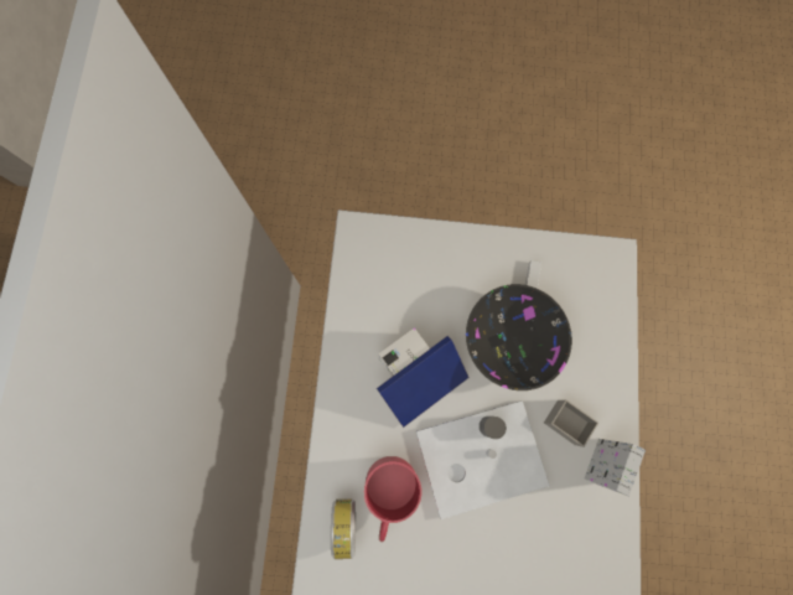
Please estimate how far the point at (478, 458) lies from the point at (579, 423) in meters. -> 0.188 m.
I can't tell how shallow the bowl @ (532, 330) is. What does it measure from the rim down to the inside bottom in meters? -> 0.057 m.
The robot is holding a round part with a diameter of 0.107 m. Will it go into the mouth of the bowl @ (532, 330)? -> Yes.
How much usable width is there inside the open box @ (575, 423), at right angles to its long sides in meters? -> 0.044 m.
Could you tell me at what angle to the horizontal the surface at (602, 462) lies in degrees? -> 90°.
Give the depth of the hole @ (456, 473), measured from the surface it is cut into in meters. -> 0.011 m.
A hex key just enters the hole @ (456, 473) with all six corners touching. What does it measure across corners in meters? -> 0.030 m.
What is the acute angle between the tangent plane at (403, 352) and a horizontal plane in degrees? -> 0°.
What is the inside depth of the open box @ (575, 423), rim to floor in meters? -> 0.039 m.
